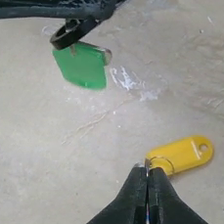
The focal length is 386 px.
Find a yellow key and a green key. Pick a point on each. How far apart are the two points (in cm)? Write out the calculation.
Yellow key: pixel (182, 153), depth ≈ 26.4 cm
Green key: pixel (80, 66), depth ≈ 14.9 cm
Gap in the image plane ≈ 6.3 cm
Depth gap = 26.4 - 14.9 = 11.5 cm
Distance = sqrt(gap in the image plane^2 + depth gap^2) = sqrt(6.3^2 + 11.5^2) = 13.1 cm
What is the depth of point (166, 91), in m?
0.288
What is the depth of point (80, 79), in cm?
15.7
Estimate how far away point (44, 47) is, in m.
0.317
